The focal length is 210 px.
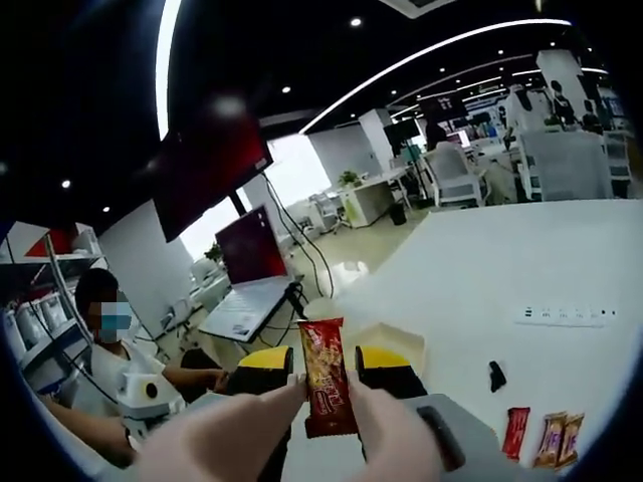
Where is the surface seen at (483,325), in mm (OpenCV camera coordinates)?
(297, 146, 296)

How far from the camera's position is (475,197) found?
4.847ft

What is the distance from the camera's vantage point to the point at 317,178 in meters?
5.395

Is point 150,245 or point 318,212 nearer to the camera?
point 150,245

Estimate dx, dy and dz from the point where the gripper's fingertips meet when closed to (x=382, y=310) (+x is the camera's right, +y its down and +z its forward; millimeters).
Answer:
(130, 100, 370)

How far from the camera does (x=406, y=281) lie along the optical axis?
0.559 m

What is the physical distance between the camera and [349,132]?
5.800 meters

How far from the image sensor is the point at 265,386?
62 mm

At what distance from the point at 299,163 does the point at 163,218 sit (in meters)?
4.962

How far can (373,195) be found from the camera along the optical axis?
3.972 metres

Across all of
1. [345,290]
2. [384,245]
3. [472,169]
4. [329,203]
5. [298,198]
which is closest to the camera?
[472,169]

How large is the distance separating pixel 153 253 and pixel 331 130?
5514mm

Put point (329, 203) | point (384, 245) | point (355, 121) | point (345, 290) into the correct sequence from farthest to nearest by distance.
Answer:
1. point (355, 121)
2. point (329, 203)
3. point (384, 245)
4. point (345, 290)

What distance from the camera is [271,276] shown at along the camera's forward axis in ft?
2.173

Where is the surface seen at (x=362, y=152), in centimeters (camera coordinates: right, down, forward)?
(114.6, -296.7, 601.7)

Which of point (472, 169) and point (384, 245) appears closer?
point (472, 169)

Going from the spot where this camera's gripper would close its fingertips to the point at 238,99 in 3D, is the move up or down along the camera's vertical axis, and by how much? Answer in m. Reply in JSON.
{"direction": "up", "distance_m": 0.411}

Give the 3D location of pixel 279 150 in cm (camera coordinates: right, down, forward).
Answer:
(-113.9, -246.9, 485.7)

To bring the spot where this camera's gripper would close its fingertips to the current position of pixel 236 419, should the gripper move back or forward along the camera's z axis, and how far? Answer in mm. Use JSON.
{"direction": "back", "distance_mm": 88}

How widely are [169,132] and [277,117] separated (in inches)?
153.53

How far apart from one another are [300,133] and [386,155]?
2.506m

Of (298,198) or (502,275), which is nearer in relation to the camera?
(502,275)

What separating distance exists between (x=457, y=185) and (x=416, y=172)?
218.0cm

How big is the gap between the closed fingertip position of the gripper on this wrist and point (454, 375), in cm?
27.4

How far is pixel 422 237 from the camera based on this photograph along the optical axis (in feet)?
2.477

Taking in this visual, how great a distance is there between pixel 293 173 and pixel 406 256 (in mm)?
4890

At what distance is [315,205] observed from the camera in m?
4.609
